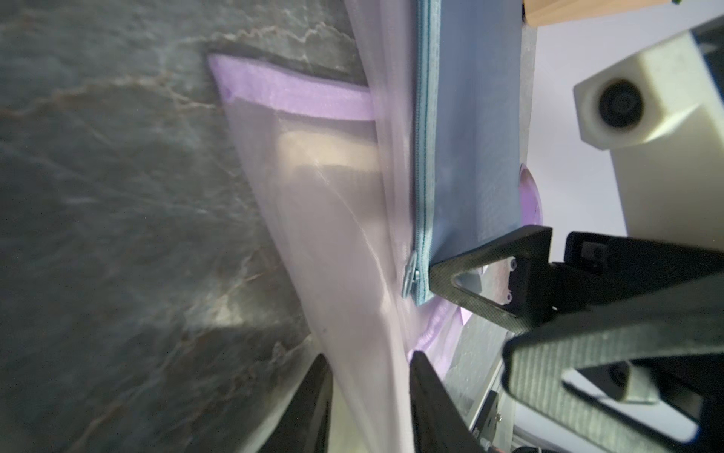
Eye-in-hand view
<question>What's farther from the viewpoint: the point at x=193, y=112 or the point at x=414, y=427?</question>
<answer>point at x=414, y=427</answer>
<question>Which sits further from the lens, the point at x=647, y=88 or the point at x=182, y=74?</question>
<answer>point at x=647, y=88</answer>
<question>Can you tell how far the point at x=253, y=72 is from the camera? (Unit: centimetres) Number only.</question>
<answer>7.2</answer>
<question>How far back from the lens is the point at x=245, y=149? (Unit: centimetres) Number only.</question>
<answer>7.3</answer>
